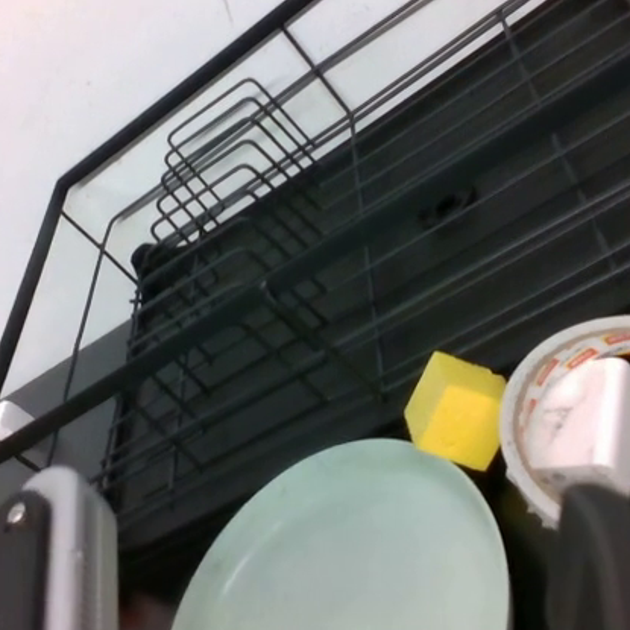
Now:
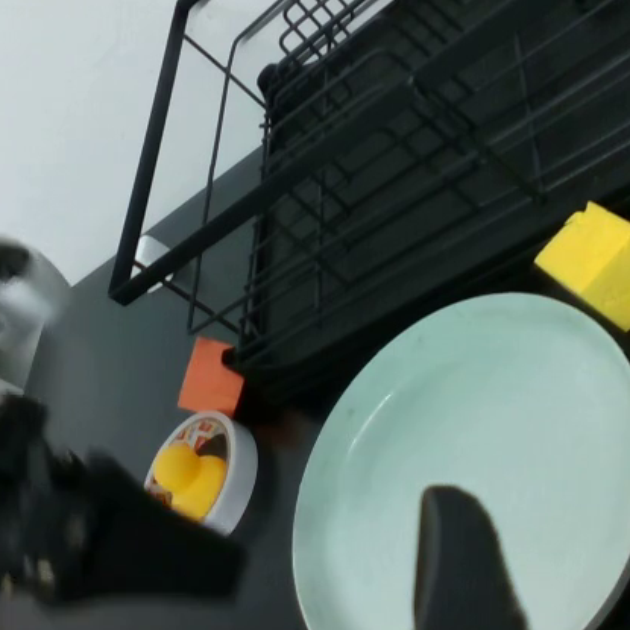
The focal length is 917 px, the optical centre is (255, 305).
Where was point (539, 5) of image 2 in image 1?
[377, 231]
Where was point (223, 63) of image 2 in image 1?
[99, 239]
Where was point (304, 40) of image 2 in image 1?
[175, 229]
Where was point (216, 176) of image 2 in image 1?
[82, 346]
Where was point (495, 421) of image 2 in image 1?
[333, 616]
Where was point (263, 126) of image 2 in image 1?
[133, 302]
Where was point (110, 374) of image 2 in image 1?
out of view
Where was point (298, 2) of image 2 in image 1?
[172, 194]
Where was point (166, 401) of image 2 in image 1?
hidden
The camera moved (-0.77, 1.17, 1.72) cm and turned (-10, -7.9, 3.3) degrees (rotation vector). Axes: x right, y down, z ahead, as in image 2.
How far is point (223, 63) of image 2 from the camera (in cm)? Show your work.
In image 1: (99, 239)
Lens distortion: small
With the camera's turn undone = (99, 239) rotated by (10, 7.9, -3.3) degrees = (216, 82)
Shift in y = 82 - 63 = 19 px
Pixels from centre = 82 - 305 = -223 px
Depth = (focal length * move down - pixels from centre * move ahead) / shift = (917 * 1.17 - (-223) * 1.72) / 19 = (1072.89 - (-383.56)) / 19 = 1456.45 / 19 = 76.7 cm
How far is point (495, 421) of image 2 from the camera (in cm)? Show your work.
In image 1: (333, 616)
Lens distortion: small
With the camera's turn undone = (333, 616) rotated by (10, 7.9, -3.3) degrees = (470, 442)
Shift in x = 470 - 495 = -25 px
Pixels from centre = 470 - 255 = 215 px
Depth = (focal length * move right - pixels from centre * move ahead) / shift = (917 * (-0.77) - 215 * 1.72) / (-25) = (-706.09 - 369.8) / (-25) = -1075.89 / (-25) = 43.0 cm
